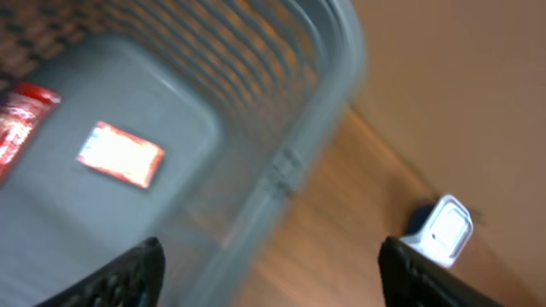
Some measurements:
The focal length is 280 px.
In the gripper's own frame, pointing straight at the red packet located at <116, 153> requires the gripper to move down.
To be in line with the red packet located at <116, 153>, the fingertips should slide 7.8 inches left.
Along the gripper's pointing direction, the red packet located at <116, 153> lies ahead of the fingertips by 9.5 inches.
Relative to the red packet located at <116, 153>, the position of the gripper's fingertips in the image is lower.
